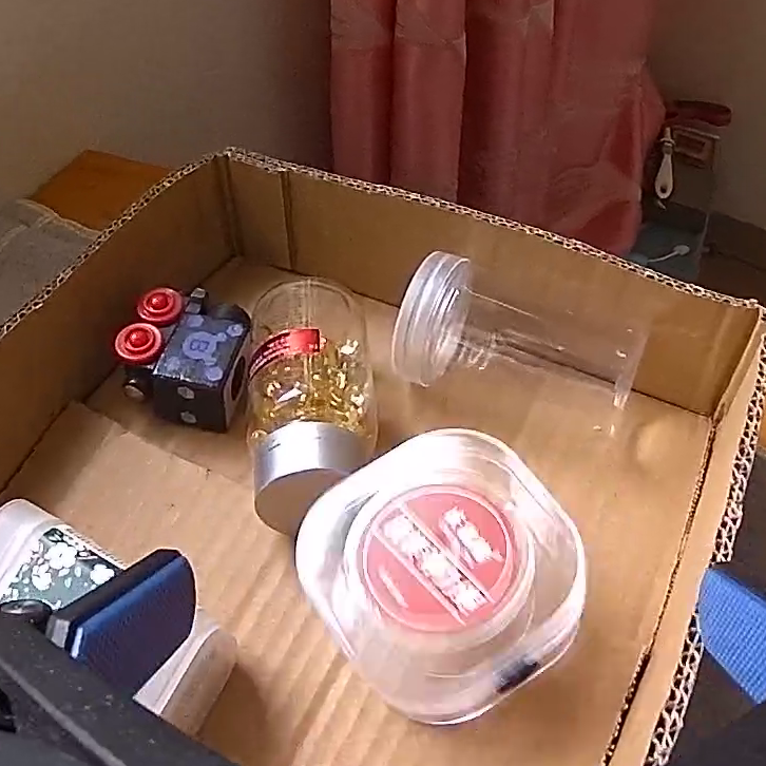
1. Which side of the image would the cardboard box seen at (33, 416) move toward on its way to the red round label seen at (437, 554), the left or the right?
Right
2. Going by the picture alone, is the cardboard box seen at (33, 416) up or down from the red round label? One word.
Up
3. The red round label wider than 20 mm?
Yes
